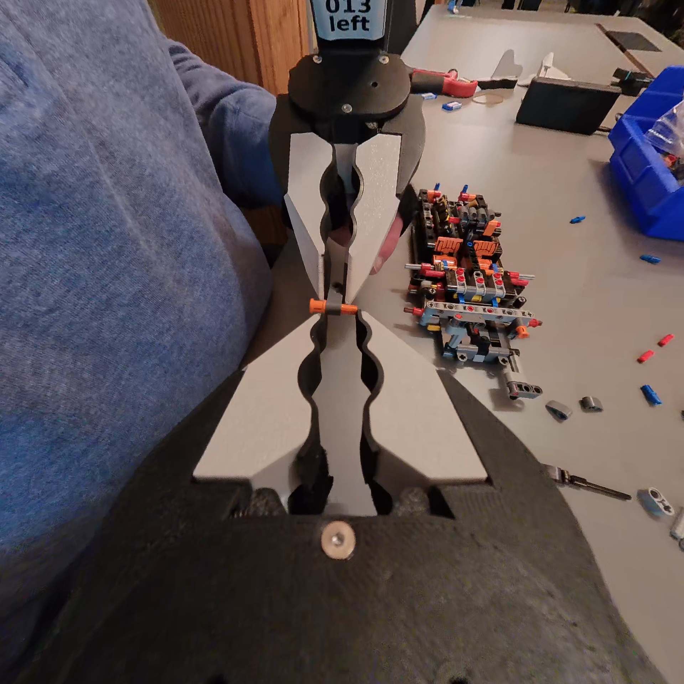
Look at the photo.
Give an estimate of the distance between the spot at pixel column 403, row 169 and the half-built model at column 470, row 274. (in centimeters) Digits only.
12.9
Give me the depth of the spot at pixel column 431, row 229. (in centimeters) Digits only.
28.9
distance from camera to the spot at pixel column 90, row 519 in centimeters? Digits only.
12.9
